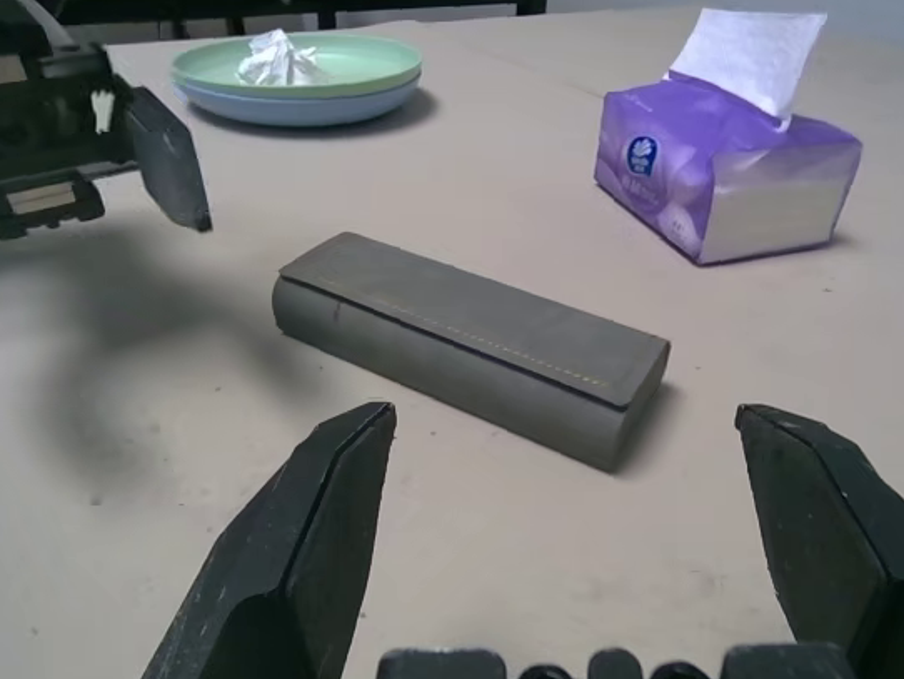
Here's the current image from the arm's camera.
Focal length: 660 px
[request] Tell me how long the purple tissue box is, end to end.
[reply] about 5.6 inches
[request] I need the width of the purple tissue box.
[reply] about 3.6 inches
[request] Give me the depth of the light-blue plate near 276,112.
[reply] about 17.7 inches
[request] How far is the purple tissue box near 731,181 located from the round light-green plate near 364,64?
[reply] about 15.0 inches
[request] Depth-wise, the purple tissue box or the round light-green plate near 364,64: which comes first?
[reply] the purple tissue box
